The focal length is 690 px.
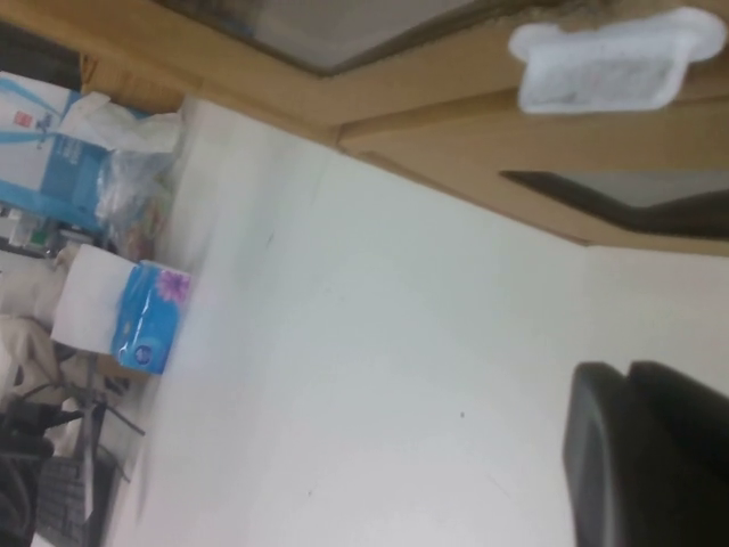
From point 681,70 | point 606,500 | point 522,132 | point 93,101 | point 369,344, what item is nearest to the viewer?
point 606,500

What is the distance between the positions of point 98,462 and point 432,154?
851mm

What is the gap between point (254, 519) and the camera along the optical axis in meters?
0.55

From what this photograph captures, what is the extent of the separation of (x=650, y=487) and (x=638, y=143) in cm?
11.1

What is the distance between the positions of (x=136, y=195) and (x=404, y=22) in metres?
1.01

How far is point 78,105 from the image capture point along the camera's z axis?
3.665 feet

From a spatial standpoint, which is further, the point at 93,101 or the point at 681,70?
the point at 93,101

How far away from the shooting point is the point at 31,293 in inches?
38.97

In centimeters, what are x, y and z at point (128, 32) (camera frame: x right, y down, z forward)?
(-6.2, -6.8, 19.0)

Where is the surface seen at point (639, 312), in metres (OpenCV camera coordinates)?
(0.125, 0.014, 0.304)

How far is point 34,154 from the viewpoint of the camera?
1110mm

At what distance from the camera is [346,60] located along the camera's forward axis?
17.9 centimetres

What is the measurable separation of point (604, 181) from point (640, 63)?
0.13 metres

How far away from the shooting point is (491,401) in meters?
0.36

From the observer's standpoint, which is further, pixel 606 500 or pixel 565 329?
pixel 565 329

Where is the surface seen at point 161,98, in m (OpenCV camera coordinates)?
(-0.325, -0.307, 1.160)

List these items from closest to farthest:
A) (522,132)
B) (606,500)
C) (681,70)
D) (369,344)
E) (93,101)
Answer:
(606,500), (681,70), (522,132), (369,344), (93,101)

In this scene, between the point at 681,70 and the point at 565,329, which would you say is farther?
the point at 565,329

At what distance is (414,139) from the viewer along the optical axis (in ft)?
0.69

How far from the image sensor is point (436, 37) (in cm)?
14.7

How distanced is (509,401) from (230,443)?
0.35 metres

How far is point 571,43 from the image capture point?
0.12 m

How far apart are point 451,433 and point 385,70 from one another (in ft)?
0.82
